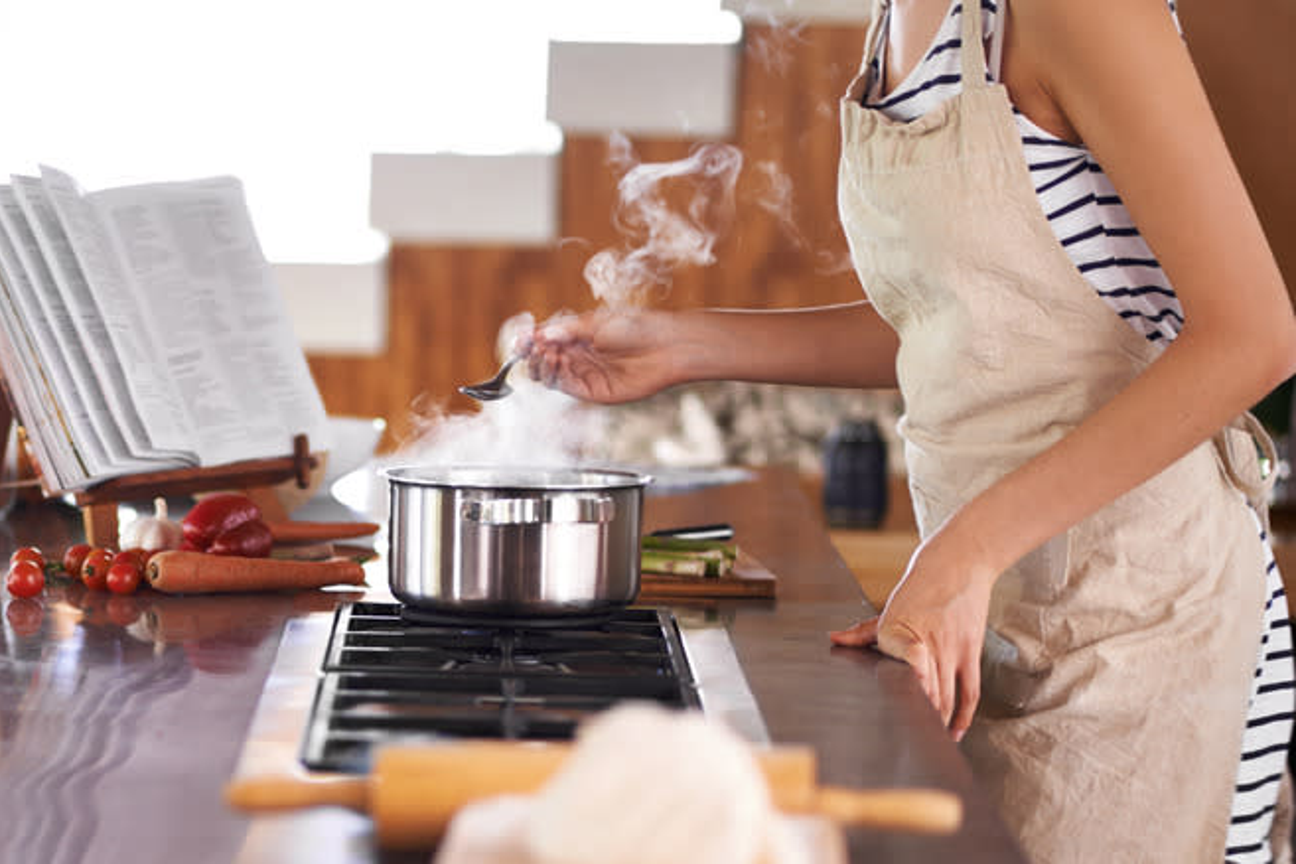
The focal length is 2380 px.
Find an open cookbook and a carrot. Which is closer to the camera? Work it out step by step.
Open cookbook: pixel (133, 324), depth ≈ 214.5 cm
Carrot: pixel (247, 573), depth ≈ 189.4 cm
Compare the depths: 189.4 < 214.5
Closer to the camera: carrot
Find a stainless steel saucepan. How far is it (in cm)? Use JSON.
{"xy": [513, 539], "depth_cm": 163.9}
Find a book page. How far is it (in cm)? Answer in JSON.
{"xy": [216, 316], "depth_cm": 223.9}
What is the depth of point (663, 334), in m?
2.026
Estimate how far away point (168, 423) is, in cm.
212.2
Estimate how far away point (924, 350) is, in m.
1.863
